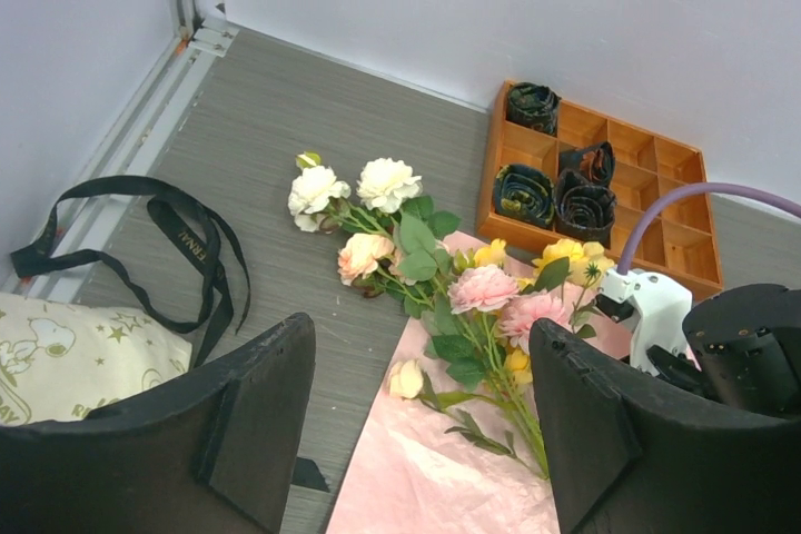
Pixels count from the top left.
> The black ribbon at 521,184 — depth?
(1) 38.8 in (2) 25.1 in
2
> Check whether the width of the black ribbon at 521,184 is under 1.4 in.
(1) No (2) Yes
1
